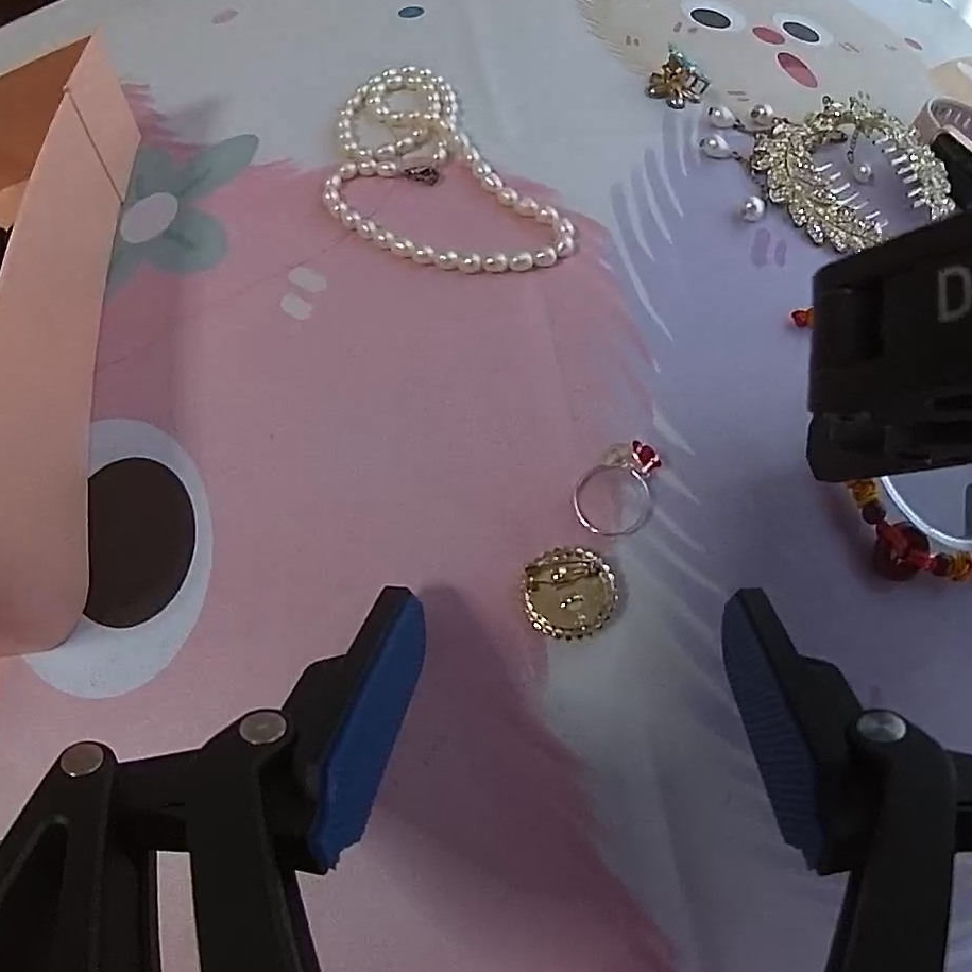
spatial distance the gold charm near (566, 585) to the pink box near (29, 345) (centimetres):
13.5
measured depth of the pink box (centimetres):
10.9
